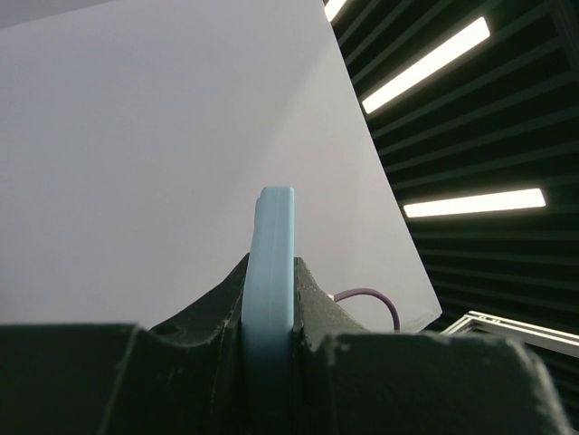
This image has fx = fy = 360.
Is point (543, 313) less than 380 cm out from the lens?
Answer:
yes
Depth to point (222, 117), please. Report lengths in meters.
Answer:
0.824 m
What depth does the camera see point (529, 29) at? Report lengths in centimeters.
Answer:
153.2 cm
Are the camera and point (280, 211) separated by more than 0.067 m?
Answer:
yes
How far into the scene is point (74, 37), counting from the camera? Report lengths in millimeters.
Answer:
721 mm
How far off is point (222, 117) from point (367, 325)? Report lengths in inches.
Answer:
25.4 in
